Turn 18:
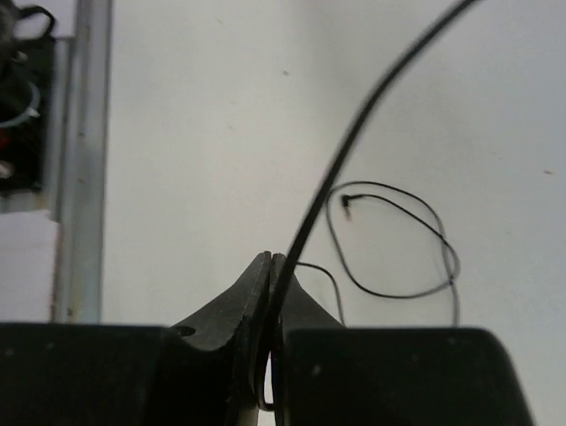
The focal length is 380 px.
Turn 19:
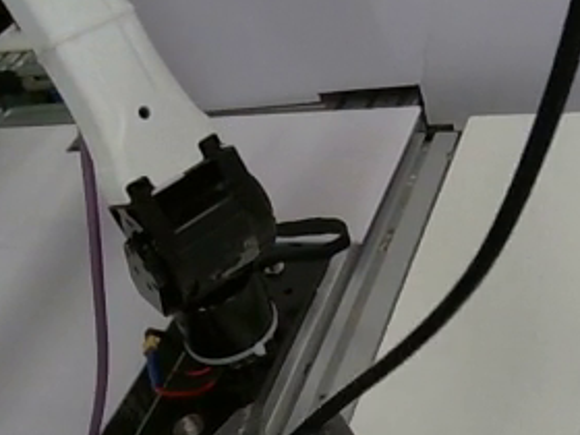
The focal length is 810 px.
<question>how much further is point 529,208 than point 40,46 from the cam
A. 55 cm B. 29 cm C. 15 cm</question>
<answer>C.</answer>
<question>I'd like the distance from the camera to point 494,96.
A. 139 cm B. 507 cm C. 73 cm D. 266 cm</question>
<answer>C.</answer>
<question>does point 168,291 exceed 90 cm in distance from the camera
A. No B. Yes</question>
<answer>A.</answer>
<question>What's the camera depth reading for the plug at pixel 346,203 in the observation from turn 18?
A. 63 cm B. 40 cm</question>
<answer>B.</answer>
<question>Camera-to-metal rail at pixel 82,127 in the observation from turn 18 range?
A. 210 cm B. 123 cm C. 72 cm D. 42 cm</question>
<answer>D.</answer>
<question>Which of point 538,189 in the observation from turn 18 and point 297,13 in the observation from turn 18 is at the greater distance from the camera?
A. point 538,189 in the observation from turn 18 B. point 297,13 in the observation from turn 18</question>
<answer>B.</answer>
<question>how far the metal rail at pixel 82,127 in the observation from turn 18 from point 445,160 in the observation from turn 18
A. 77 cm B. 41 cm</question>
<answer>B.</answer>
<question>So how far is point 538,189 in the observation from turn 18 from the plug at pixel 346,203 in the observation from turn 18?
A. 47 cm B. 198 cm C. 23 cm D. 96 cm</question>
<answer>C.</answer>
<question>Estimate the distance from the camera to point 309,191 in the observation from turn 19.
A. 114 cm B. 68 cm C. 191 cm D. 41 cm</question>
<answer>B.</answer>
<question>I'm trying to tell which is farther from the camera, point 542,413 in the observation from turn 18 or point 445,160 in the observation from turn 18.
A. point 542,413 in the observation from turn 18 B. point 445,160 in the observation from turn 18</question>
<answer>B.</answer>
